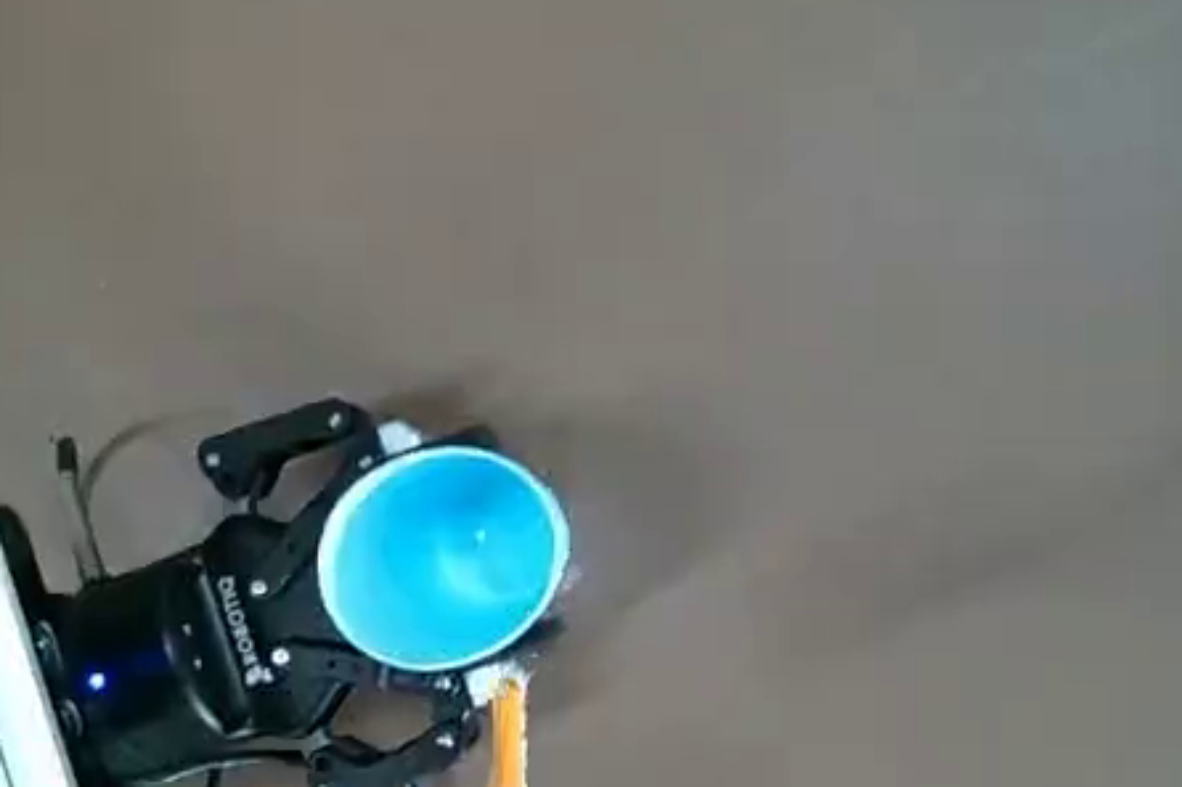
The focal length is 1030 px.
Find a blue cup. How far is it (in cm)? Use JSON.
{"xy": [443, 552], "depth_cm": 37.8}
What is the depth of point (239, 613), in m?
0.365
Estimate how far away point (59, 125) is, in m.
0.453
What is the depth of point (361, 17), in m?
0.419
